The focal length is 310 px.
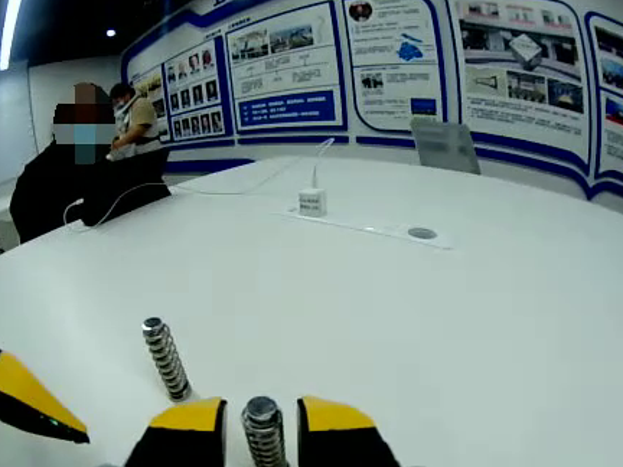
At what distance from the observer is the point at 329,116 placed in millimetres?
2295

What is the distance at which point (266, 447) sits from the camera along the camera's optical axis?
9.6cm

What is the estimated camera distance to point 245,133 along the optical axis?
111.67 inches

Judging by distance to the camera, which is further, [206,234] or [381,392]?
[206,234]

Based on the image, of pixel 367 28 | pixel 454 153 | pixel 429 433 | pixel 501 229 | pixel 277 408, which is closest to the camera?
pixel 277 408

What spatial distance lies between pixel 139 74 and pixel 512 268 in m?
4.719

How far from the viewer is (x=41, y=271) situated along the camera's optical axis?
0.321 metres

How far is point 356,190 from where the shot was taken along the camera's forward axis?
0.621 meters

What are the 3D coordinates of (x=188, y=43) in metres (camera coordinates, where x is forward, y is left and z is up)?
(2.746, 1.284, 2.197)

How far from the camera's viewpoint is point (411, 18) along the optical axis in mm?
1617

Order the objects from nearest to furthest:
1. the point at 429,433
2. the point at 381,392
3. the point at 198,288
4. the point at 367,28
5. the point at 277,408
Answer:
the point at 277,408
the point at 429,433
the point at 381,392
the point at 198,288
the point at 367,28

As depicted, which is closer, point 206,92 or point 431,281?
point 431,281

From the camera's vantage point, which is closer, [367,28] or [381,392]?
[381,392]

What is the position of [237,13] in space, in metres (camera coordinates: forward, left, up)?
(2.287, 0.602, 2.132)

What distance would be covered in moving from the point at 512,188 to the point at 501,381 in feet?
2.415

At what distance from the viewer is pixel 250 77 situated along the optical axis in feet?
8.285

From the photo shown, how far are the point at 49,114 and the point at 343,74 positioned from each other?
4.061 m

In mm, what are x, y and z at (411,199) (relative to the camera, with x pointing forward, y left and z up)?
(562, -194, 67)

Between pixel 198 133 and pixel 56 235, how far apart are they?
306.0cm

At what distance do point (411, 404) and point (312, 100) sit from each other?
96.95 inches

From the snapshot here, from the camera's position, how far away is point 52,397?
0.069m

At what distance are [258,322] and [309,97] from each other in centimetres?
240.0

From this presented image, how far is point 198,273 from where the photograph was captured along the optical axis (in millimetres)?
315
